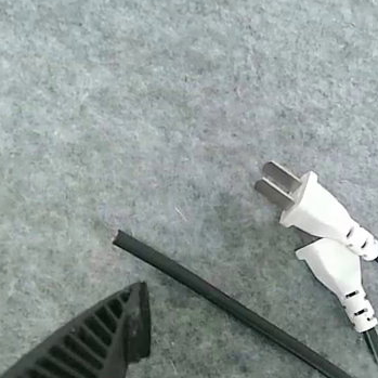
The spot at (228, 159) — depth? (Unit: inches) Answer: 7.4 in.
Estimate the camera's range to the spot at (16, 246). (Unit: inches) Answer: 6.0 in.
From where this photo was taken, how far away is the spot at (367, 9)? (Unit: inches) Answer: 9.7 in.
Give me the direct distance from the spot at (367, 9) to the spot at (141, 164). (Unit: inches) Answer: 5.9 in.
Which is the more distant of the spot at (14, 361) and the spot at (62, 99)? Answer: The spot at (62, 99).
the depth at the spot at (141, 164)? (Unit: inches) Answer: 6.9 in.
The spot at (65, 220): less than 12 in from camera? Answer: Yes.
